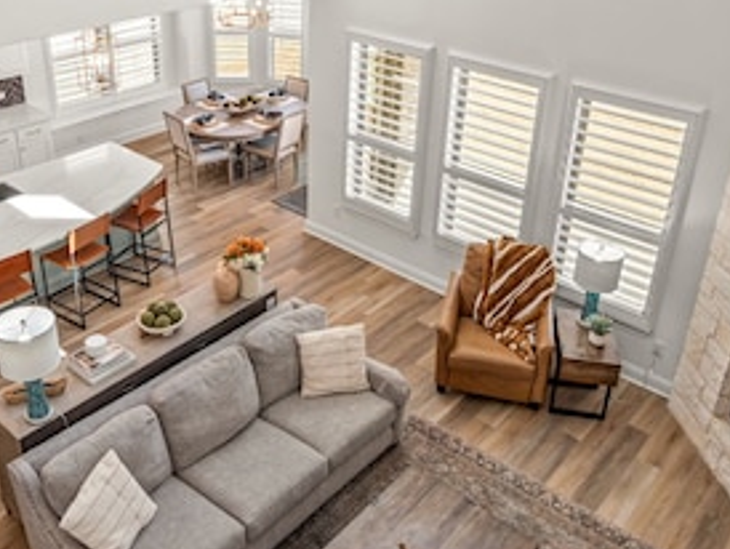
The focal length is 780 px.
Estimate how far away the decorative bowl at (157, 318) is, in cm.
578.1
